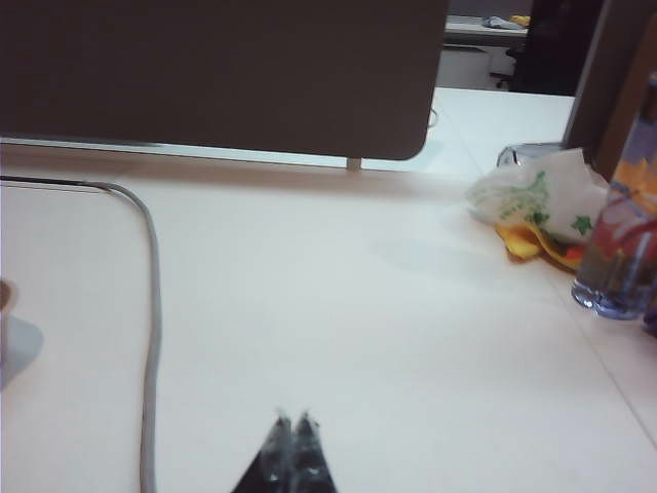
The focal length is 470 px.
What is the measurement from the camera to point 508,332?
382mm

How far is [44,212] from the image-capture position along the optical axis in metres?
0.533

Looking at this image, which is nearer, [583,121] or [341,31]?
[341,31]

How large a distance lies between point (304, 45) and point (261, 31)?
0.185 feet

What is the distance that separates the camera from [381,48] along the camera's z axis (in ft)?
1.934

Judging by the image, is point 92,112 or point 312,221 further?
point 92,112

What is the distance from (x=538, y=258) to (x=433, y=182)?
0.709 feet

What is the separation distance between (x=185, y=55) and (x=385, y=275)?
1.329ft

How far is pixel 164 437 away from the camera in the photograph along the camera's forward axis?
28.2cm

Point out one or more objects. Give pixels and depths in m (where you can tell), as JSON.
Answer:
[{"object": "clear bottle", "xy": [620, 236]}, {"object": "grey cable", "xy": [156, 308]}, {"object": "crumpled plastic bag", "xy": [540, 201], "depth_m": 0.484}]

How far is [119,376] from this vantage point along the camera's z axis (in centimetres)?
32.3

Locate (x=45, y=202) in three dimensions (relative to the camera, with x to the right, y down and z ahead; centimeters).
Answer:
(-34.1, -5.0, 55.4)

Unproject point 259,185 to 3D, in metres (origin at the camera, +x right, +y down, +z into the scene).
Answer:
(-0.101, -0.080, 0.629)

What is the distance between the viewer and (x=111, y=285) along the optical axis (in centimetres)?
41.6

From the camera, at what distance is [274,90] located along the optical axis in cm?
62.9

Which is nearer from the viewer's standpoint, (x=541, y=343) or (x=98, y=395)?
(x=98, y=395)

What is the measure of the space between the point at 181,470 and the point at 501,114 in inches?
39.16

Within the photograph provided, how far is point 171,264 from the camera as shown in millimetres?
449
